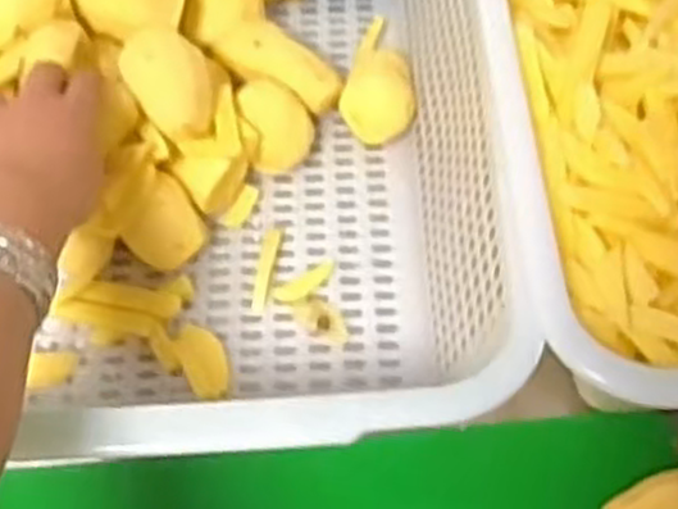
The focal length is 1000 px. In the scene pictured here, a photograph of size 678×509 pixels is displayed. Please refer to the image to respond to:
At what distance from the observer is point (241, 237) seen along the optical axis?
639 mm

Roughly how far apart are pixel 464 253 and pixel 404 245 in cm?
4.0

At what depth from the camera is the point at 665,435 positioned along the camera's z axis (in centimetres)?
55.2

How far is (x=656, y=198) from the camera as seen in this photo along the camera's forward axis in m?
0.505

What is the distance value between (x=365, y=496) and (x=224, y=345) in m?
0.126

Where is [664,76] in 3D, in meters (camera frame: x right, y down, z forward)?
(0.177, -0.097, 0.540)

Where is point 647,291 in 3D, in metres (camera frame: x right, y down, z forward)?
(0.150, 0.018, 0.482)

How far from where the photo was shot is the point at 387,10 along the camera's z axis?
0.745m

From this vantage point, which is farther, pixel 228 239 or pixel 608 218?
pixel 228 239

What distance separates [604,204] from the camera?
0.514m

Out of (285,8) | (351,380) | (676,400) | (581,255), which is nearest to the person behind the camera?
(676,400)

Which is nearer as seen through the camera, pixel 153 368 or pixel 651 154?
pixel 651 154

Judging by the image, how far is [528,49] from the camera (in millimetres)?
553

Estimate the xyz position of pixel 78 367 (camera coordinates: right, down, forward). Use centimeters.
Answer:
(-15.8, 6.9, 61.1)

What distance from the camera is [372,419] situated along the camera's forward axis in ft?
1.461

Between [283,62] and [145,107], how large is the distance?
10.1cm

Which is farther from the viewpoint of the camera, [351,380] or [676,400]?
[351,380]

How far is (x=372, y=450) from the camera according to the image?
55.8 cm

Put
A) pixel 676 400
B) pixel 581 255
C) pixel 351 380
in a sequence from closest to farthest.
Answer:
1. pixel 676 400
2. pixel 581 255
3. pixel 351 380

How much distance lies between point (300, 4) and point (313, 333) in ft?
0.883

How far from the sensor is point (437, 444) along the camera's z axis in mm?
559

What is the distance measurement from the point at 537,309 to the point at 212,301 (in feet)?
0.752
